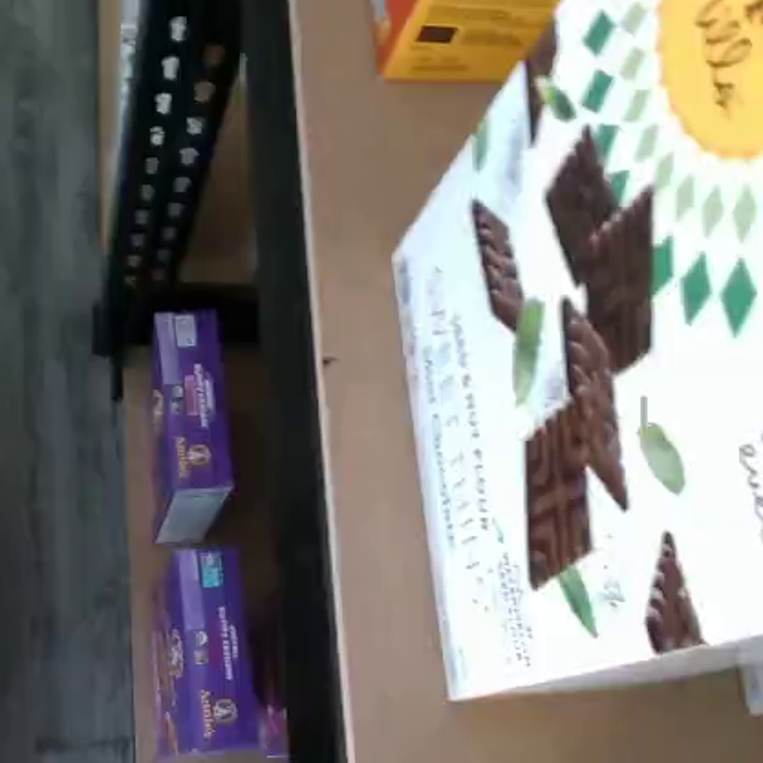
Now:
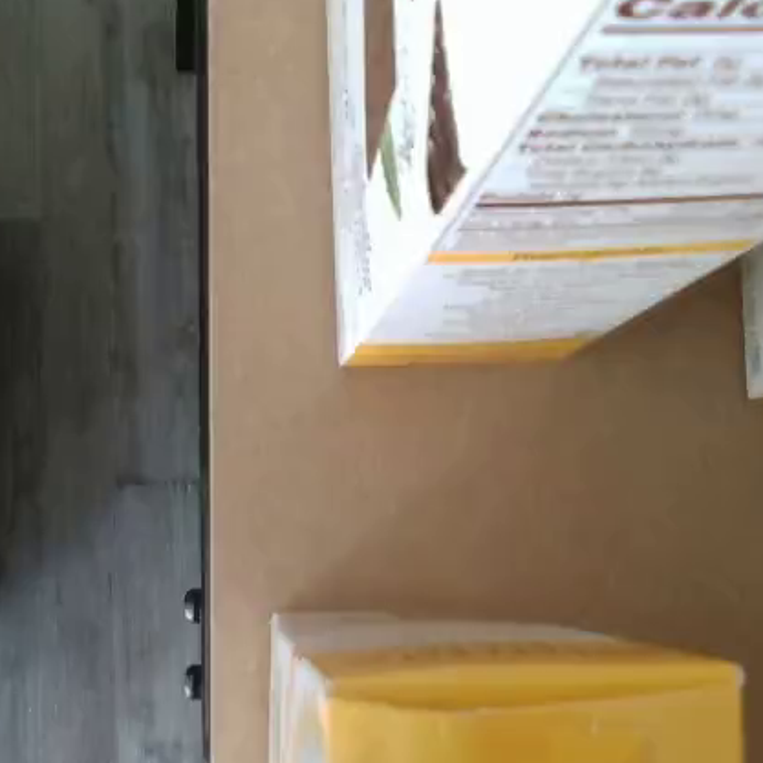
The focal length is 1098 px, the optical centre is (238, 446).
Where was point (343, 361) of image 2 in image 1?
[457, 696]
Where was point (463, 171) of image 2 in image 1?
[702, 643]
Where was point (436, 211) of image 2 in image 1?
[658, 651]
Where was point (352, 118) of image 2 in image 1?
[497, 535]
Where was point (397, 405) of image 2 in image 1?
[498, 733]
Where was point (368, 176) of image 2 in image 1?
[532, 587]
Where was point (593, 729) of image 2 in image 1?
out of view
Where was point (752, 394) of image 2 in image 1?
[756, 715]
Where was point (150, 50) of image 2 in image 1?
[67, 337]
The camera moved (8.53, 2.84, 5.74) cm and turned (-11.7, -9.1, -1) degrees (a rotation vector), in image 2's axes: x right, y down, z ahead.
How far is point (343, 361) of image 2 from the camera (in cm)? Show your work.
Same point in image 1: (457, 696)
Lens distortion: small
Corrected for the turn = (457, 696) rotated by (11.7, 9.1, 1) degrees = (635, 478)
Shift in x = 635 − 343 = 292 px
Pixels from centre = 635 − 238 = 397 px
Depth = (focal length × move right − pixels from centre × move ahead) ÷ shift = (1098 × 8.53 − 397 × 5.74) ÷ 292 = (9365.94 − 2278.78) ÷ 292 = 7087.16 ÷ 292 = 24.3 cm
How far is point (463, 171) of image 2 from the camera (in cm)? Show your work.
Same point in image 1: (702, 643)
Lens distortion: small
Corrected for the turn = (702, 643) rotated by (11.7, 9.1, 1) degrees = (912, 433)
Shift in x = 912 − 463 = 449 px
Pixels from centre = 912 − 238 = 674 px
Depth = (focal length × move right − pixels from centre × move ahead) ÷ shift = (1098 × 8.53 − 674 × 5.74) ÷ 449 = (9365.94 − 3868.76) ÷ 449 = 5497.18 ÷ 449 = 12.2 cm
